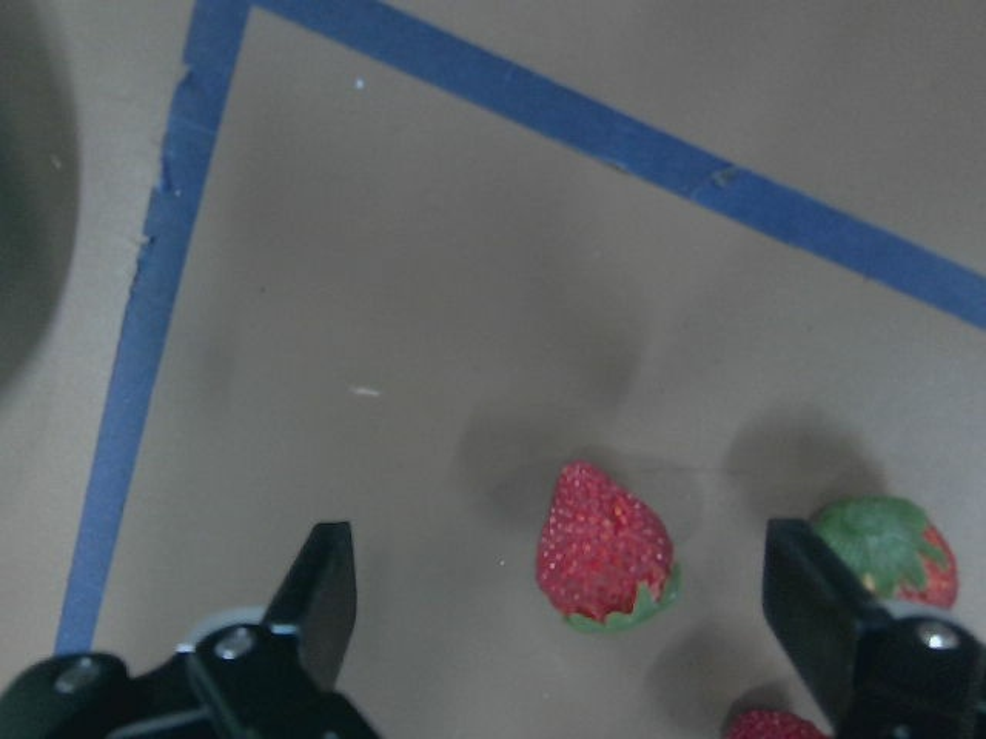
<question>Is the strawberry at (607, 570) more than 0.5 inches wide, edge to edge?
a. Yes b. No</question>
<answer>a</answer>
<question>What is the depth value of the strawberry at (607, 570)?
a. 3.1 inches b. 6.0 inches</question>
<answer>b</answer>
